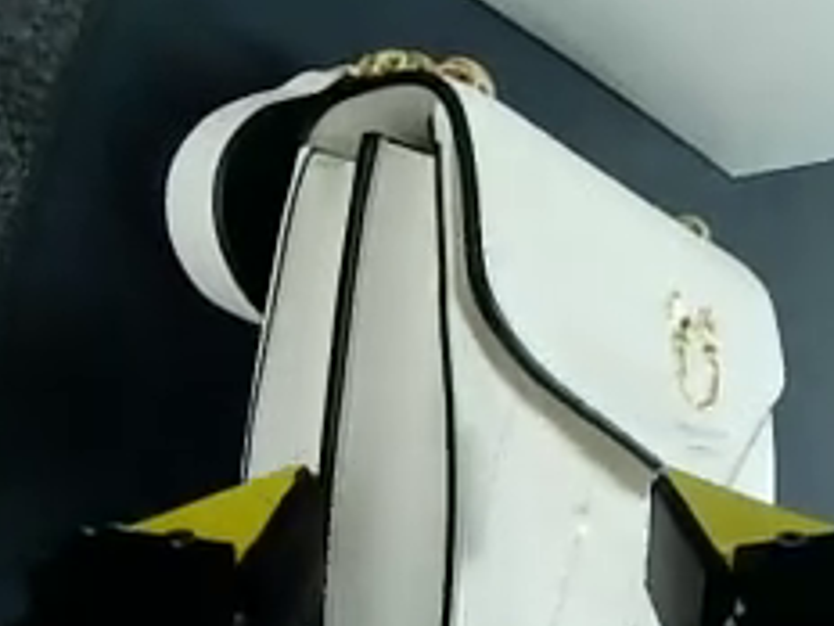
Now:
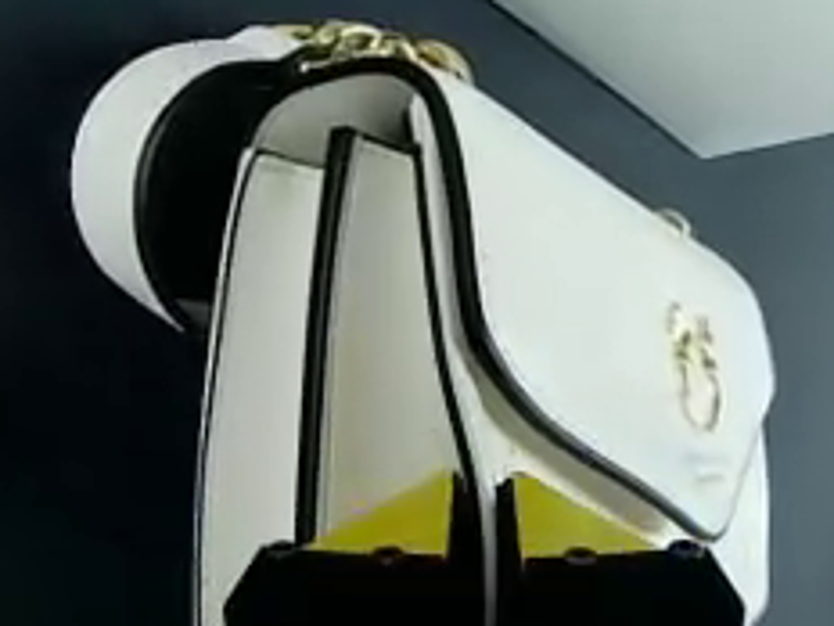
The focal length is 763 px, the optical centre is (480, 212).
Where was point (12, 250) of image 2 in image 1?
[142, 270]
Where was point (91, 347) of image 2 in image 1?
[208, 350]
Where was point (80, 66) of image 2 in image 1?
[194, 114]
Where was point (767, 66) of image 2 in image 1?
[790, 97]
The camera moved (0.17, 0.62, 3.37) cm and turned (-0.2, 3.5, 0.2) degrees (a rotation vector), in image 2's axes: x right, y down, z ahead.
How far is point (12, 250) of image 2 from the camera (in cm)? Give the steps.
Match in image 1: (142, 270)
Lens distortion: too large to triangulate
Depth by eye: about 13.2 cm
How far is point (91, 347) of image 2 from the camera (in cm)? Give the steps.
Match in image 1: (208, 350)
Lens distortion: too large to triangulate
Depth by eye: about 14.2 cm
